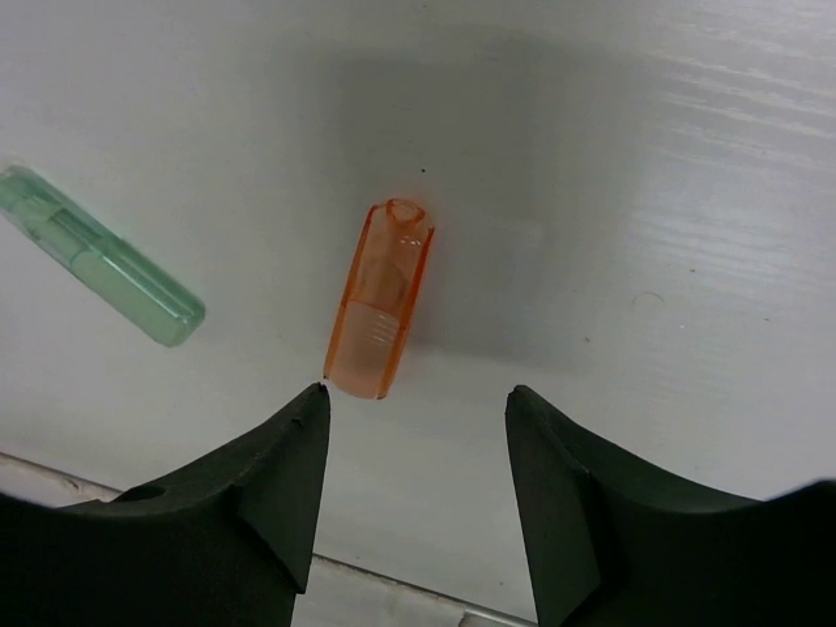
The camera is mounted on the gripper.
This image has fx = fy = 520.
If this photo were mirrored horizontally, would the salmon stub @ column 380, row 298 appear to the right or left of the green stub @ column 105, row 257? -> left
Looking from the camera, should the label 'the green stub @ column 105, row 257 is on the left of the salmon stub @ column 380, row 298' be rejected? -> no
